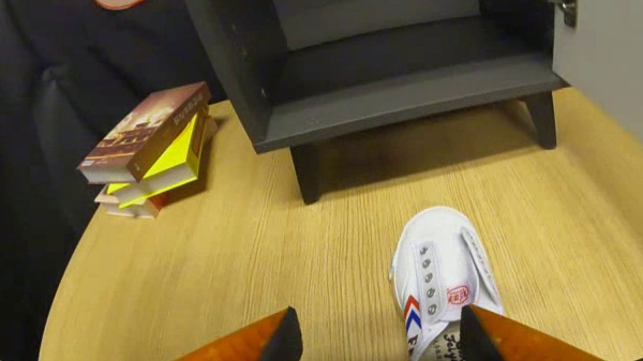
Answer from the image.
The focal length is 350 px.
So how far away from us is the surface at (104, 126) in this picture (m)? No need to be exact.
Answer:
0.85
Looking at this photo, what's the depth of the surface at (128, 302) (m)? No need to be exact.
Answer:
0.42
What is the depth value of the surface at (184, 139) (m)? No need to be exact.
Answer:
0.55
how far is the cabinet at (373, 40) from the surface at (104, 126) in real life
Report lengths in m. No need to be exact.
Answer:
0.78
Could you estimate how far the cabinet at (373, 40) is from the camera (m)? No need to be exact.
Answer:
0.56
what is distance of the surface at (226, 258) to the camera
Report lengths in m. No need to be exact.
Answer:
0.43
